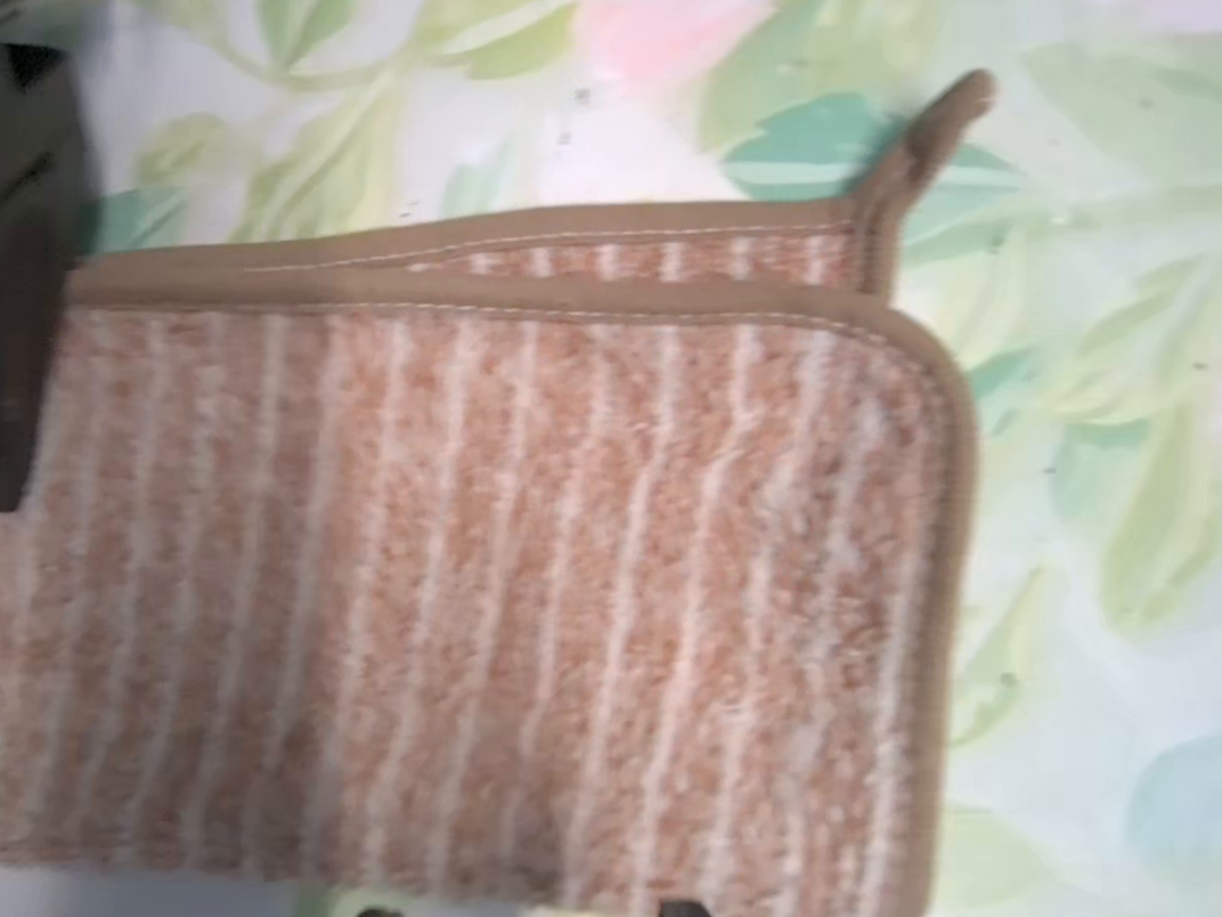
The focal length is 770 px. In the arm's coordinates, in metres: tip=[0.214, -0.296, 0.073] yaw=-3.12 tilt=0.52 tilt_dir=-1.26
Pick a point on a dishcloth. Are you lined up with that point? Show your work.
Dishcloth: at (407, 581)
Spot straight below the gripper: (586, 741)
Offset right in the image ≈ -0.036 m
Offset up in the image ≈ 0.030 m
Image right, in the arm's axes = (cos(yaw), sin(yaw)) = (cos(-3.12), sin(-3.12)) = (-1.000, -0.022)
Image up, in the arm's axes = (-sin(yaw), cos(yaw)) = (0.022, -1.000)
Move = offset right * image right + offset up * image up = -0.036 * (-1.000, -0.022) + 0.030 * (0.022, -1.000) = (0.037, -0.029) m
Goal = tip + move = (0.214, -0.296) + (0.037, -0.029) = (0.251, -0.325) m
Length of the move = sqrt(0.037^2 + (-0.029)^2) = 0.047 m
Lined up (within 0.02 m)? 0.047 >= 0.02, so no
